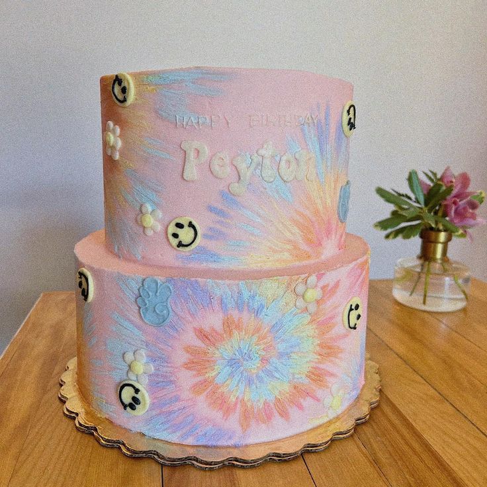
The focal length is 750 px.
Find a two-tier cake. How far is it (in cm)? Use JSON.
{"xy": [223, 258], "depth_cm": 53.6}
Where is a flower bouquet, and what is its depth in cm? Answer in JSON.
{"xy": [435, 232], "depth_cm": 80.8}
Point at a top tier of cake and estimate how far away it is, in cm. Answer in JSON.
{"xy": [225, 167], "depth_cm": 52.2}
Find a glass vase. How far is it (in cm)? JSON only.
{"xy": [432, 276], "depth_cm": 82.5}
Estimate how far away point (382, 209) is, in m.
1.04
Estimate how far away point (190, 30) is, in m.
0.90
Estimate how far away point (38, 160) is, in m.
0.90
